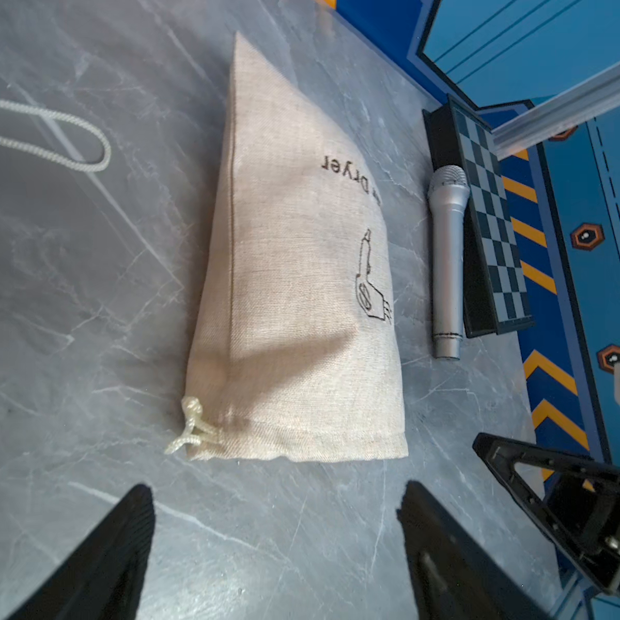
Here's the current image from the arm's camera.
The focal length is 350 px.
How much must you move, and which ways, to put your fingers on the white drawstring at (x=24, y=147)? left by 5.2 inches, up by 2.9 inches, forward by 5.2 inches
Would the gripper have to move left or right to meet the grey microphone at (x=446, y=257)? right
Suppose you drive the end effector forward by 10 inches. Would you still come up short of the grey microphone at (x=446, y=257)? yes
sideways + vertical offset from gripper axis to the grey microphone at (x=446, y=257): right by 7.9 inches, down by 2.1 inches
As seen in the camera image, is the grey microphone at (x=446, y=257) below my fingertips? no
